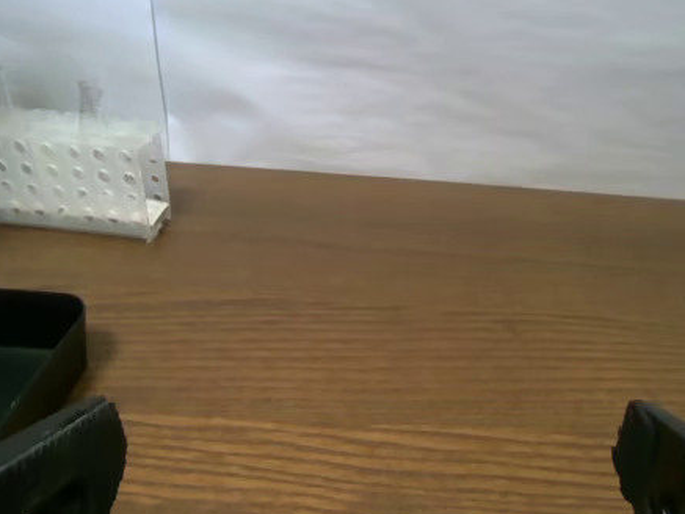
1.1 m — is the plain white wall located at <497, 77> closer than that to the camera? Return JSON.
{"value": true}
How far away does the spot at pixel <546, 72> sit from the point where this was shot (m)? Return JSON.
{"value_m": 0.570}
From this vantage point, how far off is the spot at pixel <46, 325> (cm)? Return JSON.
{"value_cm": 33.7}
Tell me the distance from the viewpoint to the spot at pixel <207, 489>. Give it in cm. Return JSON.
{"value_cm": 26.6}
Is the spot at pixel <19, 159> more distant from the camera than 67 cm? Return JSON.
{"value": false}
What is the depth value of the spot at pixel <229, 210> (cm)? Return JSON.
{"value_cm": 53.7}
